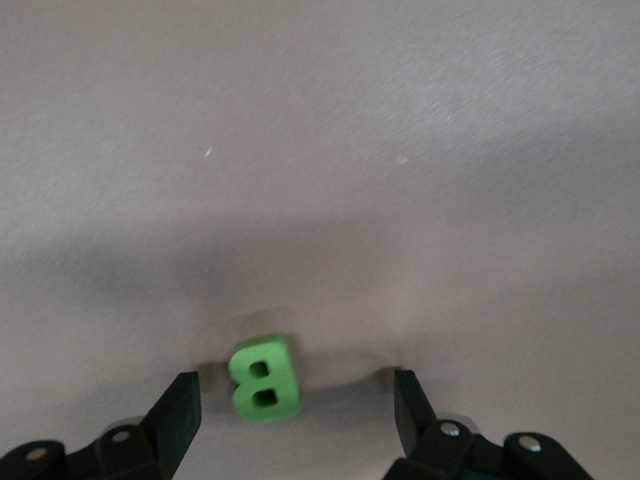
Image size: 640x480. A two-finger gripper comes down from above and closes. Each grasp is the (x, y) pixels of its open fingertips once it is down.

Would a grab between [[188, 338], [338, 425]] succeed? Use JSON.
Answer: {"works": true}

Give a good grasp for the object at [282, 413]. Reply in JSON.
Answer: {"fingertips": [[208, 381], [326, 367]]}

